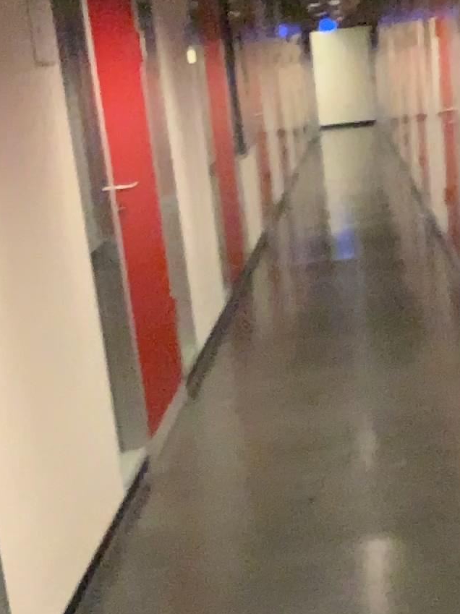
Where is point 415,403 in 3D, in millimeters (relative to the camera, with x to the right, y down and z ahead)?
(765, 398, 4755)

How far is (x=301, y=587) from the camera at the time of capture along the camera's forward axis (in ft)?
10.5

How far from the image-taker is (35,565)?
2.95 meters

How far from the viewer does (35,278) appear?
10.4 feet

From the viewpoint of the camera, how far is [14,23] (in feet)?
10.5

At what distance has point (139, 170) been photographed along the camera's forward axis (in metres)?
4.73

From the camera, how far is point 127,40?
4692 mm

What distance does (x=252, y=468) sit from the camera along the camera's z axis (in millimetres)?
4209

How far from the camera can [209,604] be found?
3184 mm

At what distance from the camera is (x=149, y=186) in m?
4.88
